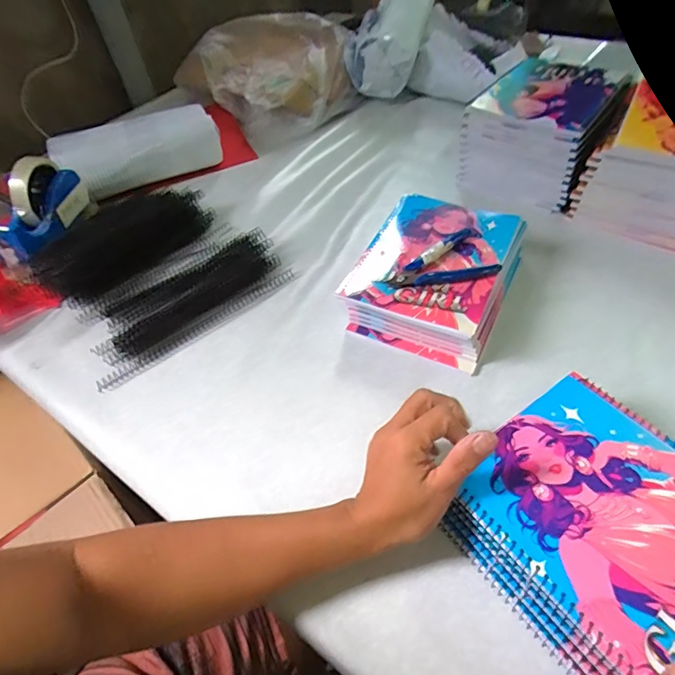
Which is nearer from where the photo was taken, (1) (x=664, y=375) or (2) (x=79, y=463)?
(1) (x=664, y=375)

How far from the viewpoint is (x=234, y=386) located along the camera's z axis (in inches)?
18.49

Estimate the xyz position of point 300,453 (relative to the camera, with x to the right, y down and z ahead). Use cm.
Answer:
(-3.4, 10.7, 41.3)

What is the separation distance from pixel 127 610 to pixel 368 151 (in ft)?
2.382

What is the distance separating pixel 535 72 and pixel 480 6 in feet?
1.345

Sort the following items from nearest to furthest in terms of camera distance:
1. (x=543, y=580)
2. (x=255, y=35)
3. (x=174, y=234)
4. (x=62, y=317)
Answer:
(x=543, y=580)
(x=62, y=317)
(x=174, y=234)
(x=255, y=35)

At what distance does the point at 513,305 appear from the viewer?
51.1 cm

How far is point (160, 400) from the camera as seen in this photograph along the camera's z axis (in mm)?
472

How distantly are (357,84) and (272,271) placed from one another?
47.2cm

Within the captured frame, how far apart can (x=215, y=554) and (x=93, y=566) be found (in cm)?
7.6

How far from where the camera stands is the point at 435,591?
0.335 meters

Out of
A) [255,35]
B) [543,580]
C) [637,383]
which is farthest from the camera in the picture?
[255,35]

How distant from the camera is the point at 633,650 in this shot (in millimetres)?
257

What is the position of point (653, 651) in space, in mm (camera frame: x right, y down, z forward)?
(180, 178, 255)

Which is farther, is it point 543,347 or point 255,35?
point 255,35

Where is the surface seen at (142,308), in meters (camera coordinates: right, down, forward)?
(-0.233, -0.034, 0.536)

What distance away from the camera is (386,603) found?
0.333 meters

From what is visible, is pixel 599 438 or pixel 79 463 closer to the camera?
pixel 599 438

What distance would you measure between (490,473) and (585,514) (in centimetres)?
6.5

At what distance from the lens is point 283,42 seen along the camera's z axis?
2.806ft

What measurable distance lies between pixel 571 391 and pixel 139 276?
517 mm

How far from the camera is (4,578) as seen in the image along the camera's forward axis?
0.245 m

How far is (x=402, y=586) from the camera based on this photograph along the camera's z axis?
0.340m
